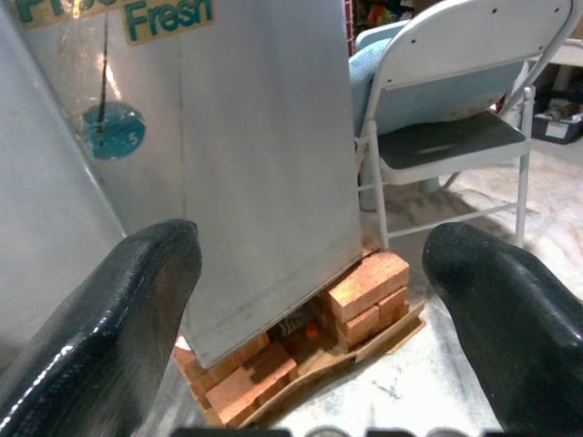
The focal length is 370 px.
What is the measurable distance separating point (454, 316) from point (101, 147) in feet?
1.475

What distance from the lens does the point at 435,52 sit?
0.712m

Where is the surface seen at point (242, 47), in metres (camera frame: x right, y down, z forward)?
(-0.068, -0.226, 0.491)

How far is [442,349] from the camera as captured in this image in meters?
0.887

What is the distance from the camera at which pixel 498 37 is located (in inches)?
28.26

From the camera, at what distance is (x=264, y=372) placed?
833 mm

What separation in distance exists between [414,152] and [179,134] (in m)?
0.596

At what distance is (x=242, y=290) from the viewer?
2.194 ft

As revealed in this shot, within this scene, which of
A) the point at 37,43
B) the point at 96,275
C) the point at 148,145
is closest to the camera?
the point at 96,275

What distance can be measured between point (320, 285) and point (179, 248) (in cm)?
74.7

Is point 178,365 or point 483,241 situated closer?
point 483,241

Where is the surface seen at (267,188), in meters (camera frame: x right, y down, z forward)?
(-0.044, -0.049, 0.608)

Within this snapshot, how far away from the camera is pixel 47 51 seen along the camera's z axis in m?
0.375

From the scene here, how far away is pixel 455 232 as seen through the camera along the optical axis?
0.329 ft

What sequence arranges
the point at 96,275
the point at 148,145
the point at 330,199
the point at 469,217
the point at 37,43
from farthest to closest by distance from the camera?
the point at 469,217 → the point at 330,199 → the point at 148,145 → the point at 37,43 → the point at 96,275

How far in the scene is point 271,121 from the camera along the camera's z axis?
56.4 centimetres

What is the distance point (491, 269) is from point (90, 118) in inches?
17.87

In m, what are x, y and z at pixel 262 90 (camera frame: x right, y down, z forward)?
(-0.045, -0.184, 0.535)

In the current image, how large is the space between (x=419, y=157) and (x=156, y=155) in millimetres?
620

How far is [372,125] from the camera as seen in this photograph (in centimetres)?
84.2

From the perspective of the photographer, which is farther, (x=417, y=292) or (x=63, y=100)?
(x=417, y=292)

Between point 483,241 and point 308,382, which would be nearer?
point 483,241

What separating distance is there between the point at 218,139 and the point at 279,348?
556mm
